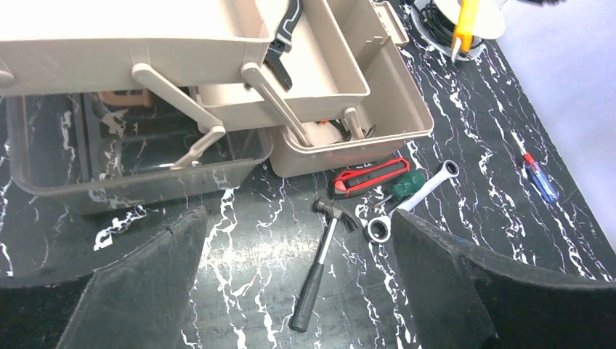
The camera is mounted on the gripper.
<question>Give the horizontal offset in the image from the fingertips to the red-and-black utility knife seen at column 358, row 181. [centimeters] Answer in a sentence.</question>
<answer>Laterally, the red-and-black utility knife seen at column 358, row 181 lies away from the gripper tips by 8.3 cm right.</answer>
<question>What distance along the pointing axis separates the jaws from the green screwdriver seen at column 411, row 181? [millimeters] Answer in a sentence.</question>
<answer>The remaining forward travel before the fingers are even with the green screwdriver seen at column 411, row 181 is 213 mm.</answer>
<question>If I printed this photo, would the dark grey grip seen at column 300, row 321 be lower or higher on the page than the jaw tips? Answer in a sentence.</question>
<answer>In the photo, the dark grey grip seen at column 300, row 321 appears lower than the jaw tips.</answer>
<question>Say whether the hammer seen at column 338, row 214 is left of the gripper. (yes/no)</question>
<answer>no</answer>
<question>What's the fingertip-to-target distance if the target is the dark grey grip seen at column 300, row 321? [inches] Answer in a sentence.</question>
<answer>The straight-line distance between the gripper tips and the dark grey grip seen at column 300, row 321 is 9.9 in.</answer>
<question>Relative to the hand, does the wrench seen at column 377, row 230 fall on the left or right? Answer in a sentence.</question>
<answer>With the gripper as reference, the wrench seen at column 377, row 230 sits to the right.</answer>
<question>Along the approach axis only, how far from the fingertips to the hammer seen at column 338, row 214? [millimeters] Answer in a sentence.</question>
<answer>For the fingertips to be even with the hammer seen at column 338, row 214, the arm must advance 151 mm.</answer>
